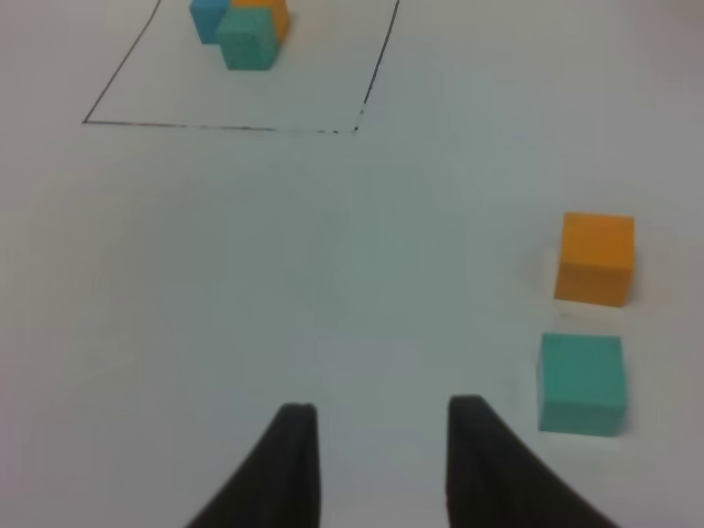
<question>Could you tell me how far to the left or right the orange cube at <596, 256> is from the fingers? Answer in centimeters.</question>
<answer>right 14.5</answer>
<question>Along the approach axis only, how far from the fingertips to the teal-green cube at <582, 383>? Answer in centimeters. Just the number.</question>
<answer>19.2</answer>
<question>What distance along the pointing axis separates the jaws from the orange cube at <596, 256>? Answer in centimeters. Just the number.</question>
<answer>25.7</answer>
